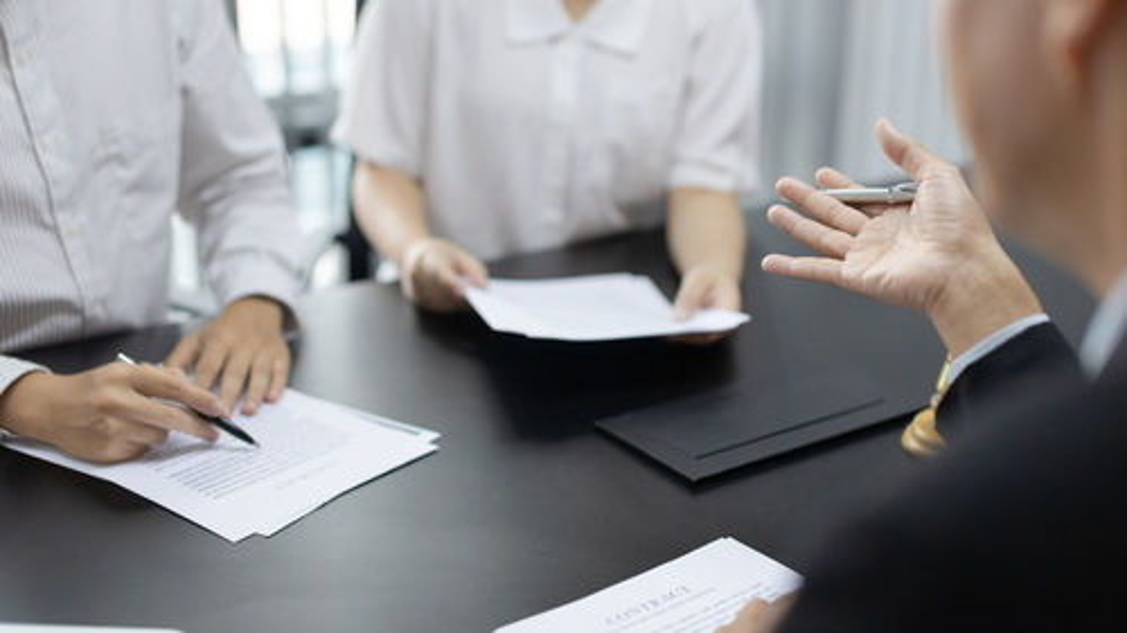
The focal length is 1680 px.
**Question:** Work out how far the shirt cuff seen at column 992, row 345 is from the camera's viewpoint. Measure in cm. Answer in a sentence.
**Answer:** From the viewpoint of this photo, the shirt cuff seen at column 992, row 345 is 123.5 centimeters away.

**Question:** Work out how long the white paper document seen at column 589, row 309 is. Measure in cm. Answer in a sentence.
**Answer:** A ruler laid along the white paper document seen at column 589, row 309 would read about 26.9 centimeters.

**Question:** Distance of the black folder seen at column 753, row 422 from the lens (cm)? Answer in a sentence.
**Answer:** The black folder seen at column 753, row 422 is at a depth of 142.9 centimeters.

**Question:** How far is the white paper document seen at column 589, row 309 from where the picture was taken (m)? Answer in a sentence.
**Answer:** The white paper document seen at column 589, row 309 has a depth from the camera of 1.630 meters.

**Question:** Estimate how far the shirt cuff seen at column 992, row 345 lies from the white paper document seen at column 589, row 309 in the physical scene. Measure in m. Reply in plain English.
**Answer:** Straight-line distance, the white paper document seen at column 589, row 309 to the shirt cuff seen at column 992, row 345: 0.492 meters.

